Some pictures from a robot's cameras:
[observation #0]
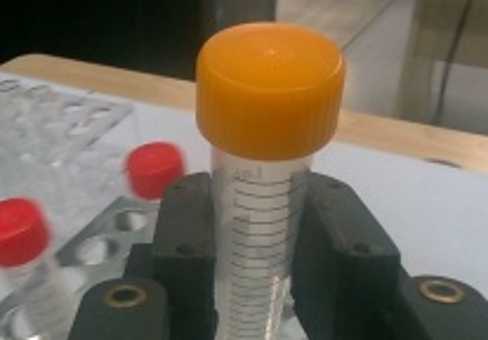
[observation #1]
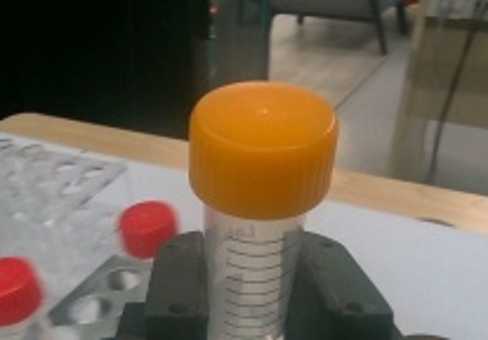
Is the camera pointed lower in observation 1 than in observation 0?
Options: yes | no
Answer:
no
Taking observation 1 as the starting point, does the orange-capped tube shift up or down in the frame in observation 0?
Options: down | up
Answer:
up
